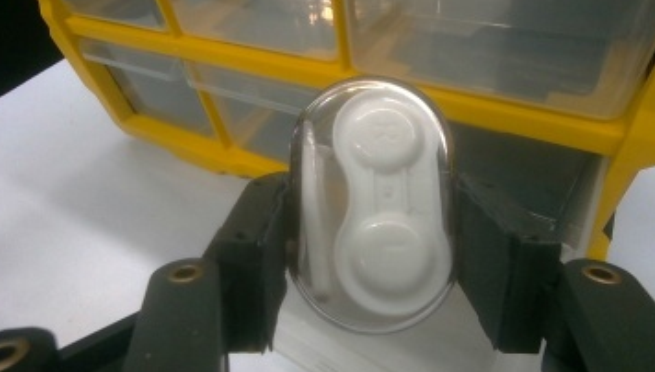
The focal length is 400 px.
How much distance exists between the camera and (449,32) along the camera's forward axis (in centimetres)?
15.8

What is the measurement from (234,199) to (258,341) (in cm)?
24.7

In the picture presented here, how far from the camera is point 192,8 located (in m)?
0.229

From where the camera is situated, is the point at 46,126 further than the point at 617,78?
Yes

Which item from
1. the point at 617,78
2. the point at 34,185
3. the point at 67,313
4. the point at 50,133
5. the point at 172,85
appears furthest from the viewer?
the point at 50,133

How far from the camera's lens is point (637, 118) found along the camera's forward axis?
5.26 inches

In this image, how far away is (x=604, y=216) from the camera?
15.9 centimetres

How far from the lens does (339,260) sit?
7.9 cm

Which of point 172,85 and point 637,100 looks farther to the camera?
point 172,85

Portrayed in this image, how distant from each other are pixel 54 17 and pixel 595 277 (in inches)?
14.33

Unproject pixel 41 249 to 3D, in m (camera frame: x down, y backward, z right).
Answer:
(0.049, -0.310, -0.220)

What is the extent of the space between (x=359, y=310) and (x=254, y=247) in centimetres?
2.6

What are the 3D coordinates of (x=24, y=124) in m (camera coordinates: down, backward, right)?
(-0.066, -0.430, -0.325)

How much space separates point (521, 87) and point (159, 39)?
0.217 metres

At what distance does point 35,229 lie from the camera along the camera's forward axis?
0.325 m

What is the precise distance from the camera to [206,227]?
300mm

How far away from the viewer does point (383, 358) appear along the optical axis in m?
0.221
